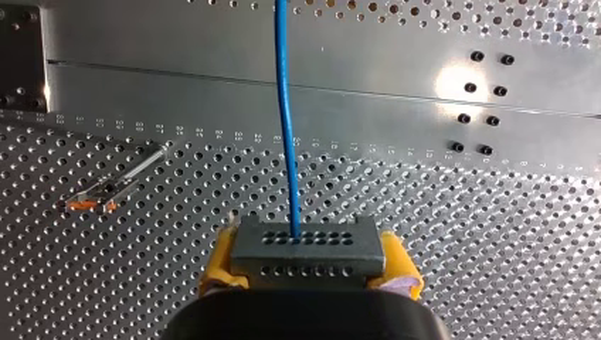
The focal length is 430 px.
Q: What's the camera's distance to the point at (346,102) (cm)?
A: 43.0 cm
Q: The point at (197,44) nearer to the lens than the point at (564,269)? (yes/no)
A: yes
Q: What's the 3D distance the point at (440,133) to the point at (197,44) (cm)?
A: 25.8 cm
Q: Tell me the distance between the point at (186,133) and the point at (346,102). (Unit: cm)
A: 16.7 cm
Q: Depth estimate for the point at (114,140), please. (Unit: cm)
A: 44.0 cm
